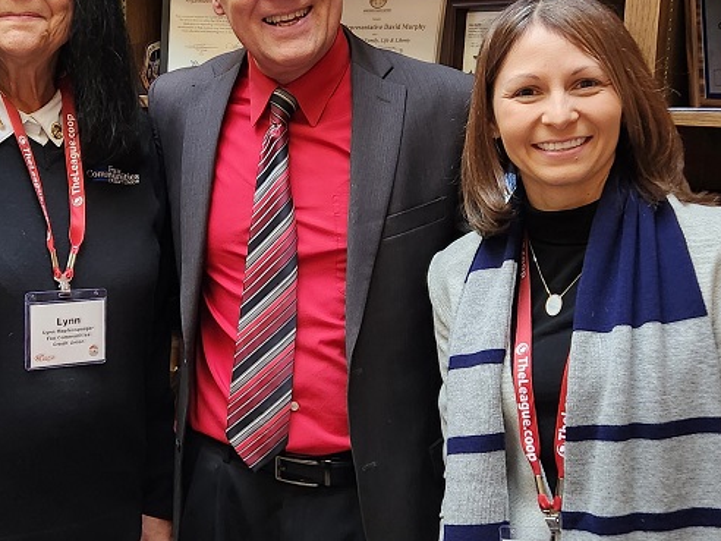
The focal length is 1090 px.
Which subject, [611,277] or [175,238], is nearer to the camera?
[611,277]

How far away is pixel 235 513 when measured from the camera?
65.7 inches

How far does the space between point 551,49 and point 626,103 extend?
0.39 ft

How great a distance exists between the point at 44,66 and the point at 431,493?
0.87 m

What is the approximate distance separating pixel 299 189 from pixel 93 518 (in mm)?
590

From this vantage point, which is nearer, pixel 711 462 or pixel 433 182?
pixel 711 462

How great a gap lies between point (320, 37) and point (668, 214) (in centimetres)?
56

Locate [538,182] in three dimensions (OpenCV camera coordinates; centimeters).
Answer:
(23, -12, 148)

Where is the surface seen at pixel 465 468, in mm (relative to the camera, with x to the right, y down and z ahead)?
(131, 256, 1461)

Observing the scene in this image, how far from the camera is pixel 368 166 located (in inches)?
64.7

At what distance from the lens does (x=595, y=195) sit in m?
1.50

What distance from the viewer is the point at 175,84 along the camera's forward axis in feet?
6.14

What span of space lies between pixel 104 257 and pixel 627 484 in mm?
791

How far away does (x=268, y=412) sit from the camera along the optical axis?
1621 millimetres

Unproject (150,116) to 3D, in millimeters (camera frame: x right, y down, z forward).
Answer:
(-359, -263, 1832)

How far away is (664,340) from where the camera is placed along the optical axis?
139cm

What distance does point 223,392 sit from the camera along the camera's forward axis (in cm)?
170

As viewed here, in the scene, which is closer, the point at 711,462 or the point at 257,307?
the point at 711,462

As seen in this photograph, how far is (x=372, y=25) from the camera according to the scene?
2306 millimetres

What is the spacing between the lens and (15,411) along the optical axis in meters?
1.53

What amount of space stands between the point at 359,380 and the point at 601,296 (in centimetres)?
37
